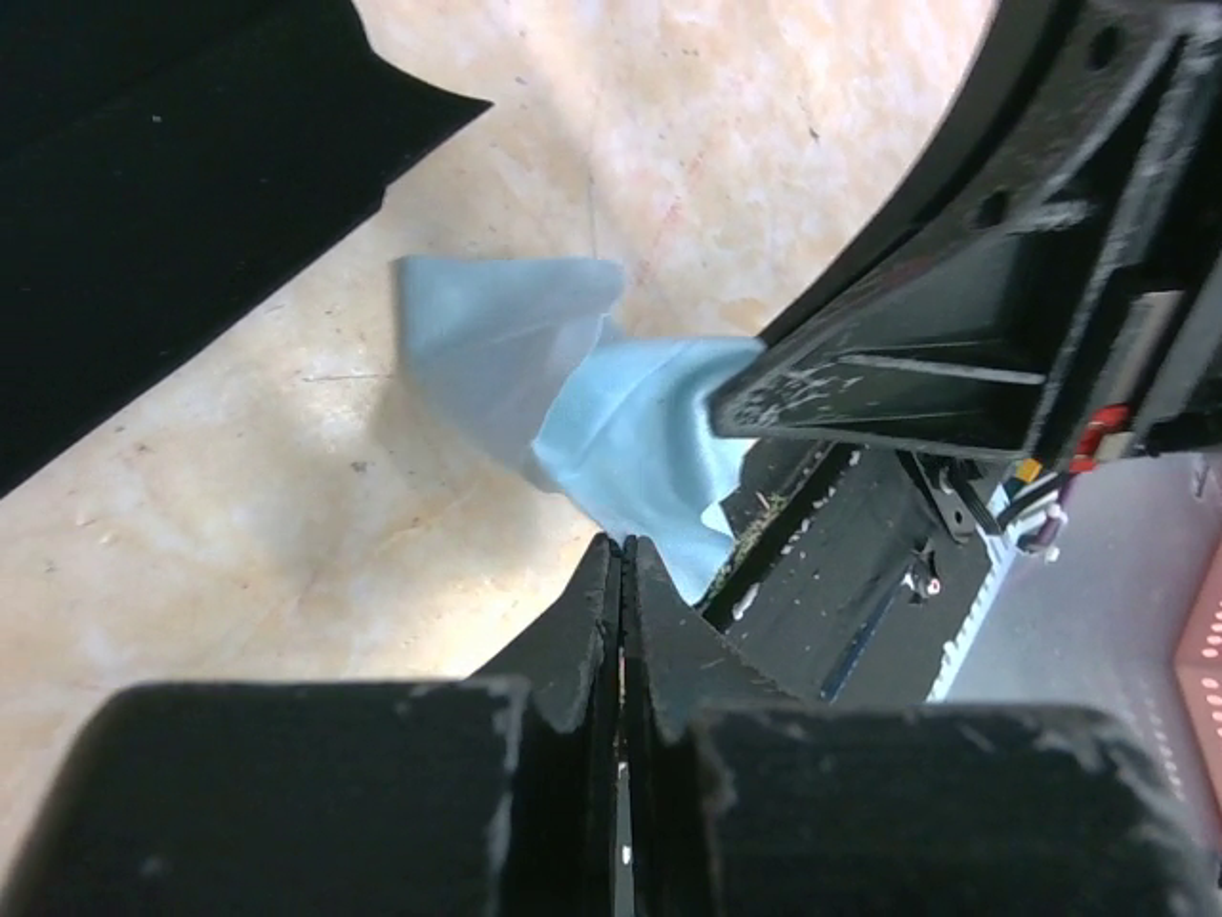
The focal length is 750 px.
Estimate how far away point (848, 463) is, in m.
0.34
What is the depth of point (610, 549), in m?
0.14
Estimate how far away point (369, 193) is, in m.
0.17
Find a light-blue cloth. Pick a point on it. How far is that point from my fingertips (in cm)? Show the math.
Where the fingertips would meet: pixel (625, 556), depth ≈ 14.9 cm
Light-blue cloth: pixel (516, 348), depth ≈ 22.1 cm
Ahead = object depth − fingertip depth = 22.1 − 14.9 = 7.2 cm
Right of the fingertips ≈ -3.2 cm
Down from the fingertips ≈ -5.2 cm
Total distance = √(ahead² + right² + down²) = √(7.2² + (-3.2)² + (-5.2)²) = 9.4 cm
